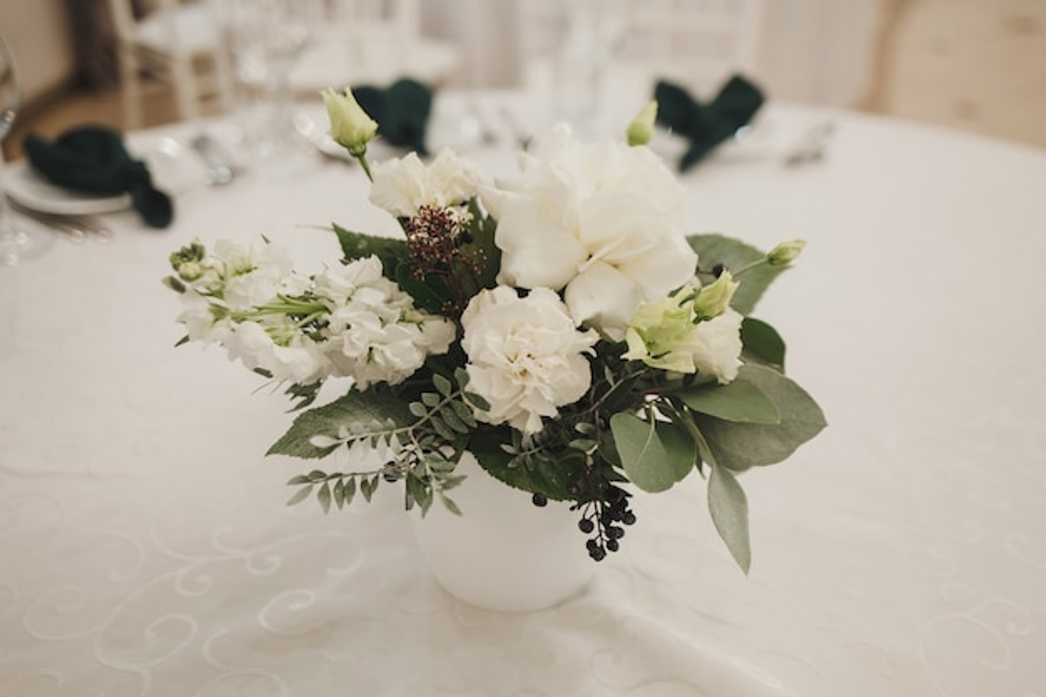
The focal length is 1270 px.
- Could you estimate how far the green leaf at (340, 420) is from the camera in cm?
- 69.1 cm
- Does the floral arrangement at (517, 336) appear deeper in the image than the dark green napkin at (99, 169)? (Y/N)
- N
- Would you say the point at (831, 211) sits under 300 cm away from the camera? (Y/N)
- Y
